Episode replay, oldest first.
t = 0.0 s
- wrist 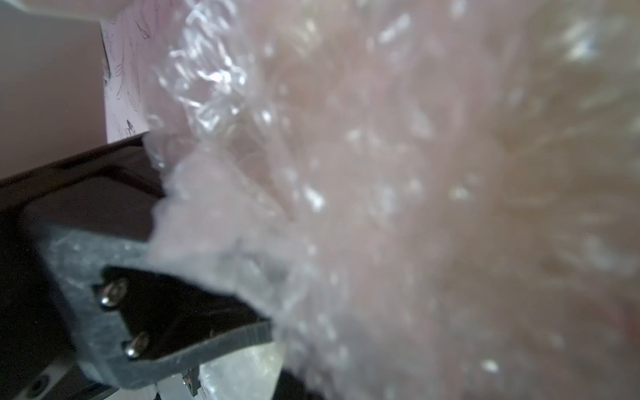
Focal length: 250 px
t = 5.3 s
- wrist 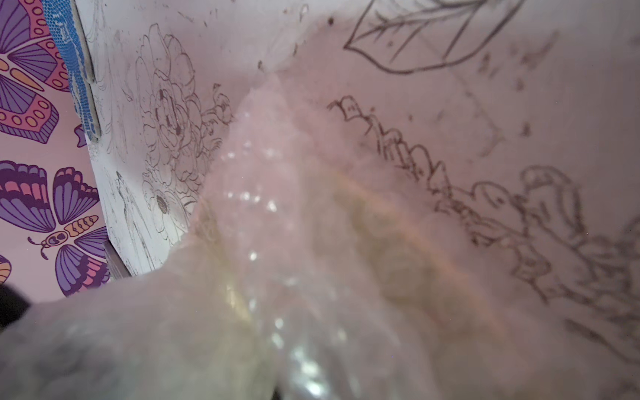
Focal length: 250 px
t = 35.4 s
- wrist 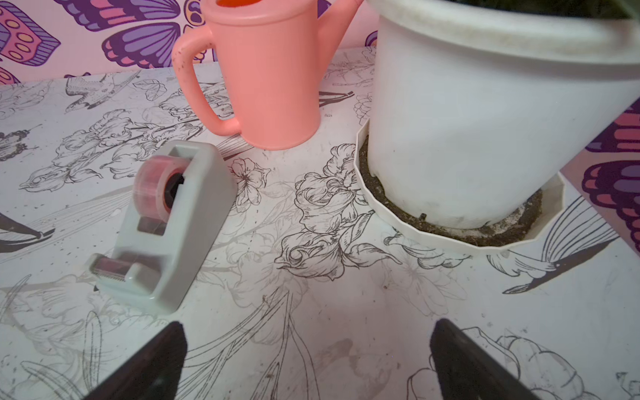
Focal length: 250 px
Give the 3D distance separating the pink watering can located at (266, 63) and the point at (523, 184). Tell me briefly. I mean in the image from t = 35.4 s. Close to 19.7 centimetres.
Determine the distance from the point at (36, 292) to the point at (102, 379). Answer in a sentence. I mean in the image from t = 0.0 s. They're about 3.7 centimetres apart.
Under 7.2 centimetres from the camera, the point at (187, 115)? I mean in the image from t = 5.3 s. no
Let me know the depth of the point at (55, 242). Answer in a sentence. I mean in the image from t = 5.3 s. The depth is 46.4 centimetres.
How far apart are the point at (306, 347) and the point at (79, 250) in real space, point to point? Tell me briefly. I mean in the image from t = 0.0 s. Roughly 6.3 centimetres.
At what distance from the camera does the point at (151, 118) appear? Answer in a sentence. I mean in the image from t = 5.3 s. The depth is 18.7 centimetres.
